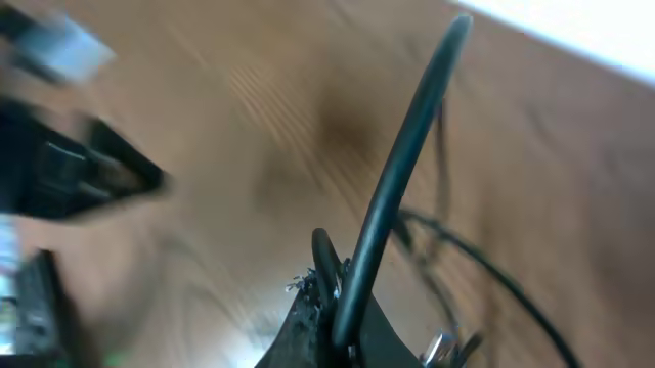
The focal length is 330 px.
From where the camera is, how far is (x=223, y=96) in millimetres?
568

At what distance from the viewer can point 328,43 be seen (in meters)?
0.544

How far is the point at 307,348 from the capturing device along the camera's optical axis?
0.203 ft

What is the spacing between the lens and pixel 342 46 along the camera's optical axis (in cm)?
53.1

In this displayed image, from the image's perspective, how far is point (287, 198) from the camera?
1.462 ft

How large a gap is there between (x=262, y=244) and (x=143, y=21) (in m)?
0.648

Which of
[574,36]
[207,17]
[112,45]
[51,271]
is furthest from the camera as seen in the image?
[112,45]

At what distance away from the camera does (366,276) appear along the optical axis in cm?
7.0

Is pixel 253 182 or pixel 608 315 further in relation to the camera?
pixel 253 182

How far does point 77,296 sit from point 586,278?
2.111 ft

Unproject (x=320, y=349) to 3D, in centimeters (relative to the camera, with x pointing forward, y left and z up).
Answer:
(6.3, 0.1, -3.2)

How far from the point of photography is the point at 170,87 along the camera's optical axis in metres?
0.624

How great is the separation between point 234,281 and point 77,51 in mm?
296

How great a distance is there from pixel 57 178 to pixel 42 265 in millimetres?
440

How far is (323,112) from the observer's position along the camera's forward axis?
1.597ft

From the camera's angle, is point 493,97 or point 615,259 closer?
point 615,259

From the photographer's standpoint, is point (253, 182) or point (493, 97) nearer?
point (493, 97)

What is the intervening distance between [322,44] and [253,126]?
0.180 m

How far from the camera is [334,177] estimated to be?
437 mm

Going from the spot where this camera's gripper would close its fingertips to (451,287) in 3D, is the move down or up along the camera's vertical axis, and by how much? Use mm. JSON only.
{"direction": "down", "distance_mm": 74}

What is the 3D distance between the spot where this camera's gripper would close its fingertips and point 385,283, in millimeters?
286

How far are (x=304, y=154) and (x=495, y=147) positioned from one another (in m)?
0.242

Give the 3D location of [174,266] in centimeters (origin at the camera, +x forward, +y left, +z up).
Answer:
(45.6, 20.7, -11.6)

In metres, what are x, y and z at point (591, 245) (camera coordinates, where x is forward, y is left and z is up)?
(0.319, -0.259, -0.062)

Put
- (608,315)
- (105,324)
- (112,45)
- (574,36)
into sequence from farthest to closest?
(112,45), (105,324), (574,36), (608,315)

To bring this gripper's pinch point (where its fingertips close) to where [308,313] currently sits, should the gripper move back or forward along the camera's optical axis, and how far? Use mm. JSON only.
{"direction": "back", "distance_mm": 20}

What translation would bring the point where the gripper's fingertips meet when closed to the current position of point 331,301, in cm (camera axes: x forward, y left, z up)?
(-1.4, -0.2, 0.6)
